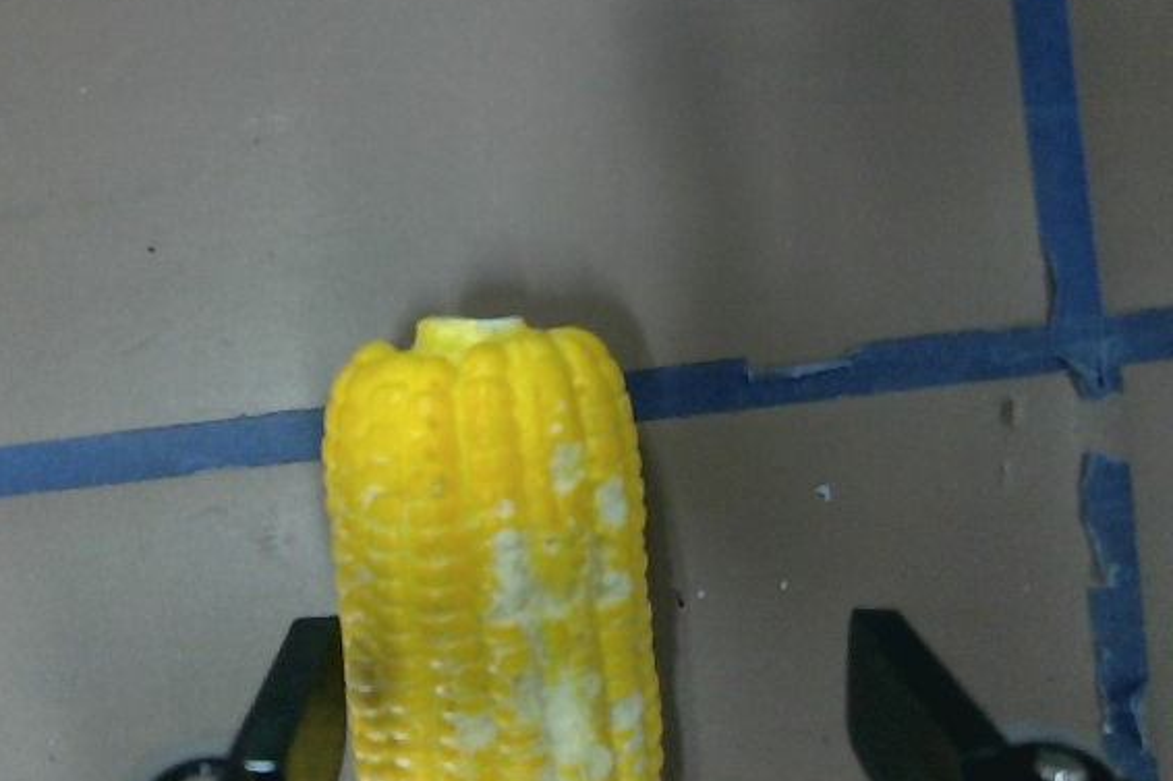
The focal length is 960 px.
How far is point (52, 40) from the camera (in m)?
0.18
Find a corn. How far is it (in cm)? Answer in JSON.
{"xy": [483, 496], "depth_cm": 13.8}
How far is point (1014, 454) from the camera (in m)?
0.18
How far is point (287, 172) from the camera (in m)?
0.18
